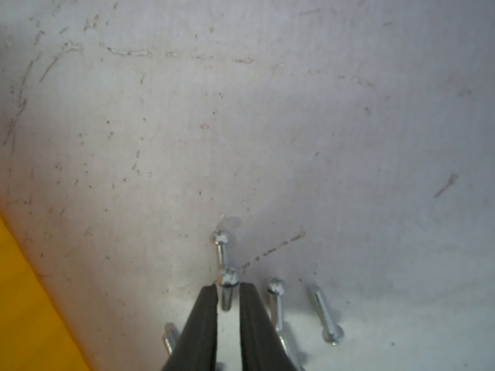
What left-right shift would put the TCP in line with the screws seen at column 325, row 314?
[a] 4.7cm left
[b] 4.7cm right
b
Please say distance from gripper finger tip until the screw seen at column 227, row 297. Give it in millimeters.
12mm
